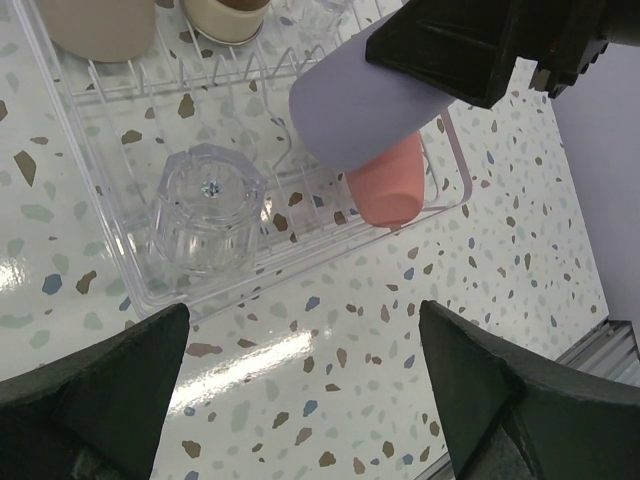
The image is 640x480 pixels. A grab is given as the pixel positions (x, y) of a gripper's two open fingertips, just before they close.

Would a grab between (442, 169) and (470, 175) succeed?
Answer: Yes

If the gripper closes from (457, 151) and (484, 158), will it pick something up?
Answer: No

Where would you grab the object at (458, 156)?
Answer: [[448, 148], [463, 208]]

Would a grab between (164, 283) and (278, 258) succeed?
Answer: No

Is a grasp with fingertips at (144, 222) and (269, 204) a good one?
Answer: Yes

